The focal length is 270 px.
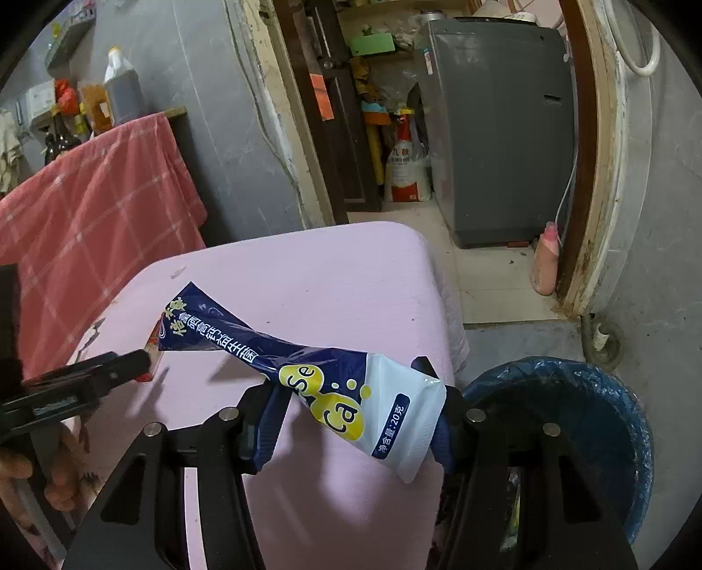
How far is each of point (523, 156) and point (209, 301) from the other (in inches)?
37.95

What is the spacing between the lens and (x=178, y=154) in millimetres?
435

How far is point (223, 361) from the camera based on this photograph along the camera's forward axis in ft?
0.547

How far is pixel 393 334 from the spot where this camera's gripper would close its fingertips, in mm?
36

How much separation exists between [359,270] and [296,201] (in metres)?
0.425

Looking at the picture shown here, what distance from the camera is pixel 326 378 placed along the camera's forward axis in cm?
9.2

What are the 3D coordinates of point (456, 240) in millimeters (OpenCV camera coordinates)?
(422, -201, 985)

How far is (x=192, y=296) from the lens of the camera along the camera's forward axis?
12.6 centimetres

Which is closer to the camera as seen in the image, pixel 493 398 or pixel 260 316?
pixel 260 316

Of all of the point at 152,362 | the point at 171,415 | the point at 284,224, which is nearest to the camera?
the point at 171,415

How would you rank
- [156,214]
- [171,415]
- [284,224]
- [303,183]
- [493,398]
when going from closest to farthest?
[171,415], [493,398], [156,214], [303,183], [284,224]

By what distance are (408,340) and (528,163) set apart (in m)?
0.907

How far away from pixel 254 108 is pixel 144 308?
0.432 m

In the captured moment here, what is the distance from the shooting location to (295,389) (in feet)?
0.298

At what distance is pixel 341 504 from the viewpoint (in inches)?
3.40

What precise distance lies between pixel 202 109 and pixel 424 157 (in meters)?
1.133

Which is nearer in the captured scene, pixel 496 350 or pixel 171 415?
pixel 171 415

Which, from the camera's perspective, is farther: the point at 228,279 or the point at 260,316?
the point at 228,279

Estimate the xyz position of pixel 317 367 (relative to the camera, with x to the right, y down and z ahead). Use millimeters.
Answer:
(-11, 27, 94)

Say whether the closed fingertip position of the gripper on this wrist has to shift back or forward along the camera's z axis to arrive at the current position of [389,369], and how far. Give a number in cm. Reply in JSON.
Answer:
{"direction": "back", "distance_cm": 3.8}

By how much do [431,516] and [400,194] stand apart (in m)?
1.456

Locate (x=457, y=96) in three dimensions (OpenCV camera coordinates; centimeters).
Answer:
(33.0, -59.0, 60.3)

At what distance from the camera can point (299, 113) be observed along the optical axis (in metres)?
0.461

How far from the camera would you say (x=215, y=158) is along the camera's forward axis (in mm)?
513

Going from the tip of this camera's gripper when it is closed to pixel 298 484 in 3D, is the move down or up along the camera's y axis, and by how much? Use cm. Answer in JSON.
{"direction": "down", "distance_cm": 4.9}

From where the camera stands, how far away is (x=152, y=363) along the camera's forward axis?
0.174m

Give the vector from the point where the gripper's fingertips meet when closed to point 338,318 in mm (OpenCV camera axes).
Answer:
(-8, -20, 44)
